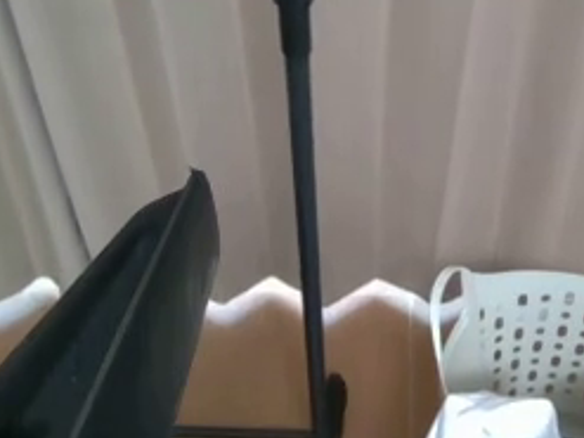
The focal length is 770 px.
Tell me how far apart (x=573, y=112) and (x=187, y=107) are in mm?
580

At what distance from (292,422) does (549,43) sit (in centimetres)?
72.8

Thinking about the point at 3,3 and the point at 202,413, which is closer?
the point at 3,3

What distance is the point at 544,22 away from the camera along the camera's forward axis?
105.1cm

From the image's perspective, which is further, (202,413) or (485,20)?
(202,413)

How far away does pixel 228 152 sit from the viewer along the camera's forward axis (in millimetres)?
1277

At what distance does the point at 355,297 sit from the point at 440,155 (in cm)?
38.6

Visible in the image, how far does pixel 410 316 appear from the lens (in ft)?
4.75

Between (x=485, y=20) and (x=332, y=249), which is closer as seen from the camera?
(x=485, y=20)

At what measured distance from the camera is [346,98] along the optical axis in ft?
3.87

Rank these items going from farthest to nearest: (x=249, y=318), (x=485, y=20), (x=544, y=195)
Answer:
(x=249, y=318), (x=544, y=195), (x=485, y=20)

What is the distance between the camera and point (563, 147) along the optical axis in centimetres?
116.5

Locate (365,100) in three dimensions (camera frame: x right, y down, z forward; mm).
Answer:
(115, -181, 1191)

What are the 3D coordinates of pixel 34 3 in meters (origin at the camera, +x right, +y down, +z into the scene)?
(-0.334, -0.284, 1.103)

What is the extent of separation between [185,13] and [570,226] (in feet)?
2.32

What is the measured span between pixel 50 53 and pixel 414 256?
0.67 m

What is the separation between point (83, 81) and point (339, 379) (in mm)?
613

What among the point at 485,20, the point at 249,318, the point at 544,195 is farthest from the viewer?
the point at 249,318

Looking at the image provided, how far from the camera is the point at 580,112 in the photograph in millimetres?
1118

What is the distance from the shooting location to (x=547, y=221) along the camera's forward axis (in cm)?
127.0

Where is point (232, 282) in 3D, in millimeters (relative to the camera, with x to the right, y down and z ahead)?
(-103, 119, 1456)

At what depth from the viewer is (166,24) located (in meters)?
1.11

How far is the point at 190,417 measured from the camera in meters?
1.31
